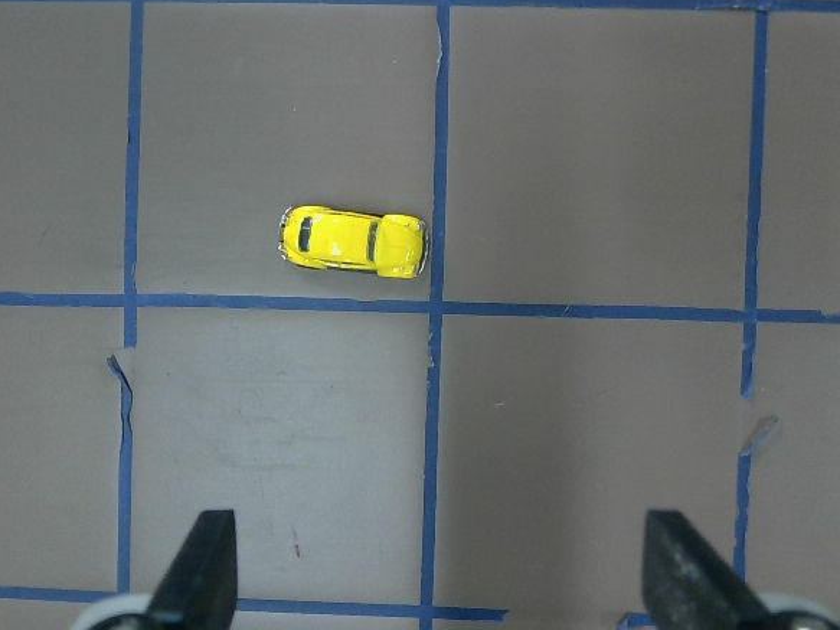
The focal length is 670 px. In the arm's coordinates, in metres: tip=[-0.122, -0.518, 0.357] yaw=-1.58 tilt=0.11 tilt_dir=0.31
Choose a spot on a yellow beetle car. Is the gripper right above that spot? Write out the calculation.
Yellow beetle car: at (319, 237)
Spot straight below the gripper: (415, 357)
Offset right in the picture: about -0.072 m
Offset up in the picture: about 0.094 m
Picture right, in the arm's axes = (cos(yaw), sin(yaw)) = (cos(-1.58), sin(-1.58)) = (-0.009, -1.000)
Picture up, in the arm's axes = (-sin(yaw), cos(yaw)) = (1.000, -0.009)
Move = offset right * picture right + offset up * picture up = -0.072 * (-0.009, -1.000) + 0.094 * (1.000, -0.009) = (0.095, 0.071) m
Goal = tip + move = (-0.122, -0.518) + (0.095, 0.071) = (-0.027, -0.447) m
Distance to move = sqrt(0.095^2 + 0.071^2) = 0.119 m
Lined up (within 0.02 m)? 0.119 >= 0.02, so no
